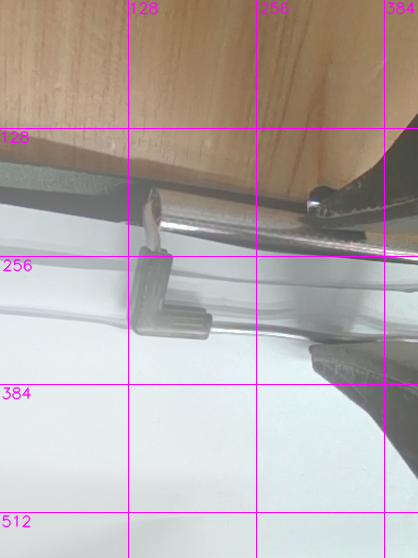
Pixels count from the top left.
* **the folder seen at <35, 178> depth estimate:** 12.5 centimetres.
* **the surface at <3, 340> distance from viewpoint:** 14.2 centimetres.
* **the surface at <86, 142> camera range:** 12.8 centimetres.
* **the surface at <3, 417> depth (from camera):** 15.2 centimetres.
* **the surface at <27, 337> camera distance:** 14.3 centimetres.
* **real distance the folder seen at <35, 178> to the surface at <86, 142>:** 1.1 centimetres.
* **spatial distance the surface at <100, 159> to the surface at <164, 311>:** 3.2 centimetres.
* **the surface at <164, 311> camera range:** 13.7 centimetres.
